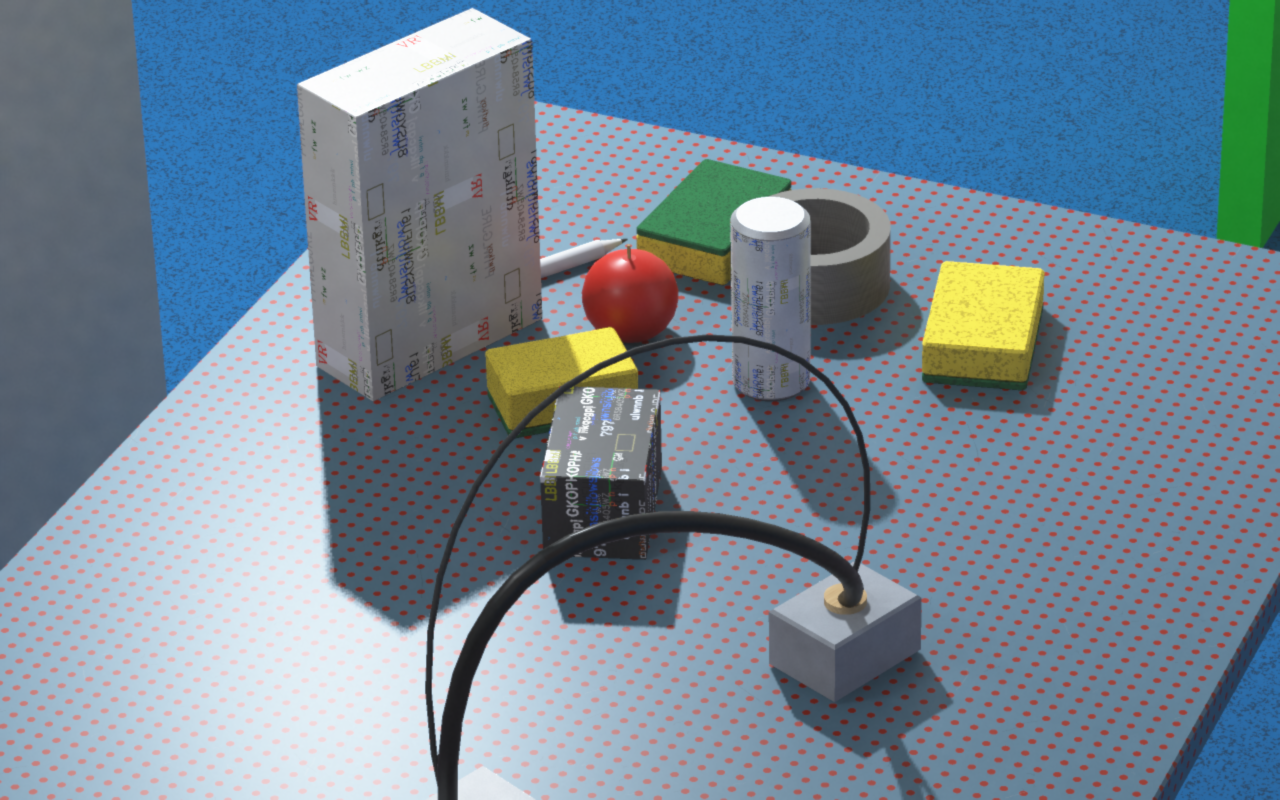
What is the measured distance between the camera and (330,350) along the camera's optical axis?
3190 mm

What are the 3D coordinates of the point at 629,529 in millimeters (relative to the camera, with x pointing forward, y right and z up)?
(2627, -6, -73)

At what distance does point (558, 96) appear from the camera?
494.1cm

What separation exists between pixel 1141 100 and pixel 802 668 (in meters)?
2.121

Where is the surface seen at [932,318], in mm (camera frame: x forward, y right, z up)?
(3189, 199, 56)

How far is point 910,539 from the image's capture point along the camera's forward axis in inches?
119.10

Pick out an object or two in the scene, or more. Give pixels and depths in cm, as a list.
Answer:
- can (770, 296): 311.4 cm
- box (421, 202): 312.7 cm

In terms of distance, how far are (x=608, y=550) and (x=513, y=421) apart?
155mm

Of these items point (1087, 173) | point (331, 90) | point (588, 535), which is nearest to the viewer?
point (588, 535)

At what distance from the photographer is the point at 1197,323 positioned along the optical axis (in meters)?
3.237

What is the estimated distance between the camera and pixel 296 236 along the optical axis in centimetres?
471.2

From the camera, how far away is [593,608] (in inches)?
116.86

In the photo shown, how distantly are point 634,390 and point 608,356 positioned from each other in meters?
0.087

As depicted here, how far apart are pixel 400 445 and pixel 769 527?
0.484 metres

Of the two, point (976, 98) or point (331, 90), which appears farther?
point (976, 98)

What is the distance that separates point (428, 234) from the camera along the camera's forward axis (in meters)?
3.145

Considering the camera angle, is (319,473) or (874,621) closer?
(874,621)

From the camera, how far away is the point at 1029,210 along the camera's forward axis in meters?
3.369
